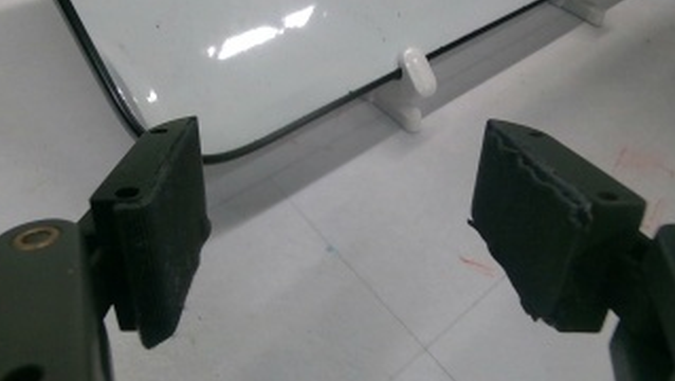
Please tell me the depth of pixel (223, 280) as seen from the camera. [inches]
It's roughly 6.5 in from the lens.
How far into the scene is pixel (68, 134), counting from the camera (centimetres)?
Roughly 19.8 cm from the viewpoint.
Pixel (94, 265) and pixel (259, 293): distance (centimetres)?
My estimate is 9.3 cm.
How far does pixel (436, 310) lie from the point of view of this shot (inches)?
Approximately 6.6 in.
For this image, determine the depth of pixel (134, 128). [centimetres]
Around 14.5 cm.
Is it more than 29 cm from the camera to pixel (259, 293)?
No.
